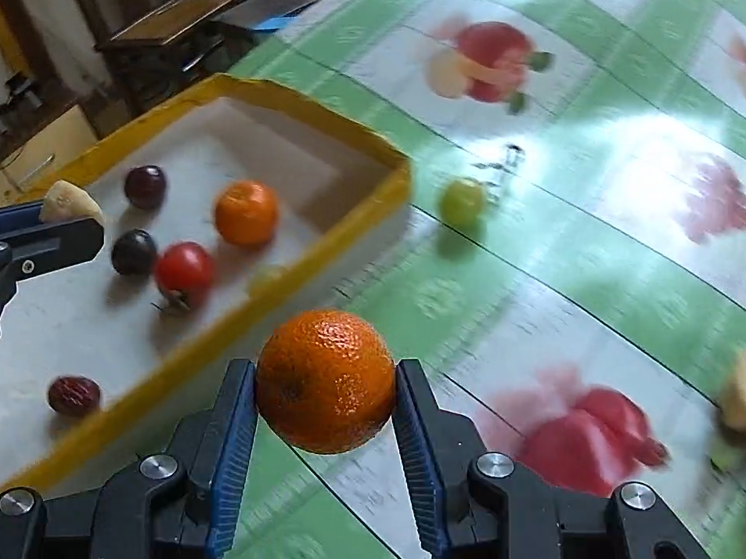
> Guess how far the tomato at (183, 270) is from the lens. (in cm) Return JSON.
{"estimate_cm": 23.3}
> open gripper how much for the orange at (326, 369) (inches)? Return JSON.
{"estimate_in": 1.3}
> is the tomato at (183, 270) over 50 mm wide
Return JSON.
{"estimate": false}
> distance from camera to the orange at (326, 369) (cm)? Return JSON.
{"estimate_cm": 10.5}
